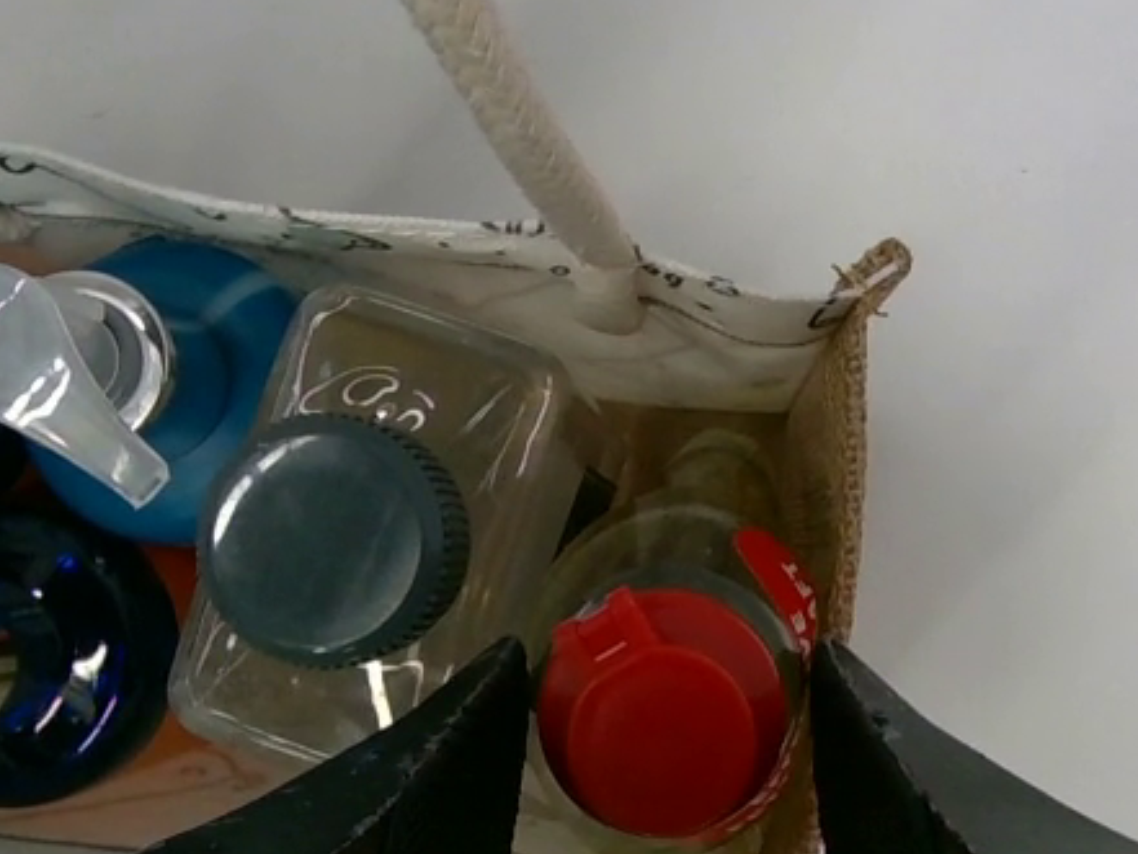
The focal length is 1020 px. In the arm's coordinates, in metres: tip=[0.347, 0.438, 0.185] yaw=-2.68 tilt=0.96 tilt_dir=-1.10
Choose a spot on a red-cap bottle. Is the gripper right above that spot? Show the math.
Red-cap bottle: pixel (661, 700)
Where the gripper would land: (666, 656)
Offset right in the image: about 0.000 m
Offset up in the image: about -0.004 m
Image right, in the arm's axes = (cos(yaw), sin(yaw)) = (cos(-2.68), sin(-2.68)) = (-0.895, -0.445)
Image up, in the arm's axes = (-sin(yaw), cos(yaw)) = (0.445, -0.895)
Move = offset right * image right + offset up * image up = 0.000 * (-0.895, -0.445) + (-0.004) * (0.445, -0.895) = (-0.002, 0.004) m
Goal = tip + move = (0.347, 0.438) + (-0.002, 0.004) = (0.345, 0.442) m
Length of the move = sqrt((-0.002)^2 + 0.004^2) = 0.004 m
Lined up (within 0.02 m)? 0.004 < 0.02, so yes
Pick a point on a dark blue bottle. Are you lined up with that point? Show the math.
Dark blue bottle: pixel (55, 661)
Where the gripper would land: (666, 656)
Offset right in the image: about -0.106 m
Offset up in the image: about -0.003 m
Image right, in the arm's axes = (cos(yaw), sin(yaw)) = (cos(-2.68), sin(-2.68)) = (-0.895, -0.445)
Image up, in the arm's axes = (-sin(yaw), cos(yaw)) = (0.445, -0.895)
Move = offset right * image right + offset up * image up = -0.106 * (-0.895, -0.445) + (-0.003) * (0.445, -0.895) = (0.094, 0.050) m
Goal = tip + move = (0.347, 0.438) + (0.094, 0.050) = (0.441, 0.488) m
Length of the move = sqrt(0.094^2 + 0.050^2) = 0.106 m
Lined up (within 0.02 m)? 0.106 >= 0.02, so no
